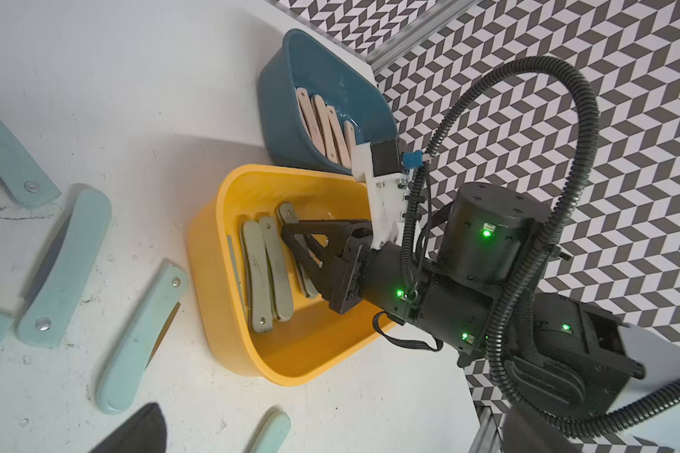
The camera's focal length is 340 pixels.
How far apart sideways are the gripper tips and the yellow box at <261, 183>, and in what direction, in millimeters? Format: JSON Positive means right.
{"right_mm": -52}
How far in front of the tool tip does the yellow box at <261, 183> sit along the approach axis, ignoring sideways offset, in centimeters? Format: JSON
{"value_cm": 23.4}
